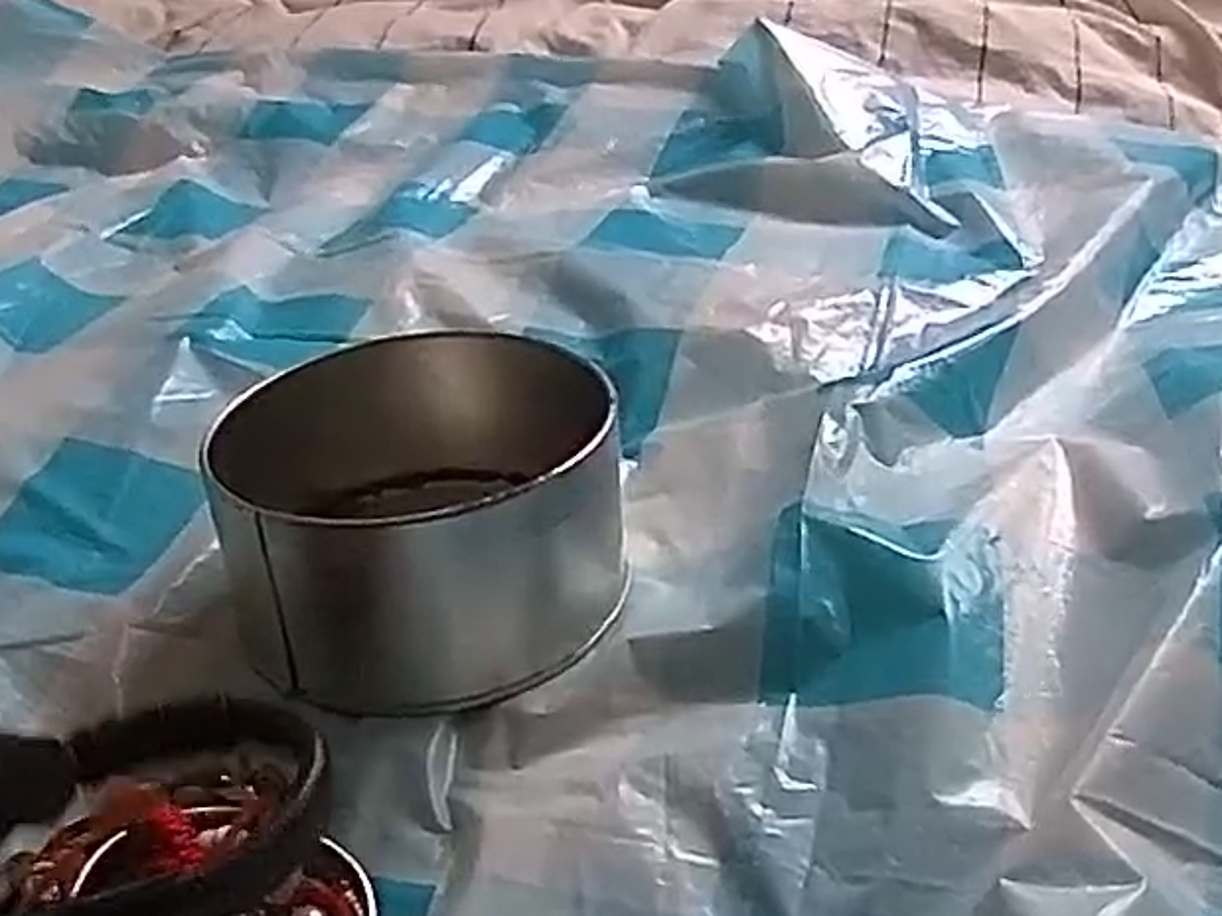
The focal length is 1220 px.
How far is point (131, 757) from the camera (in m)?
0.234
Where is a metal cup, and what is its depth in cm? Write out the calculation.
Location: (447, 559)
Edges: (218, 535), (620, 510)
Size in the image = sqrt((620 - 218)**2 + (535 - 510)**2) = 403 px
Physical size ~ 9.0 cm
Depth = focal length * physical size / size in the image = 1220 * 9.0 / 403 = 27.2 cm
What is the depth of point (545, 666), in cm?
27.6
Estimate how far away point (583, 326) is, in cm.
40.1
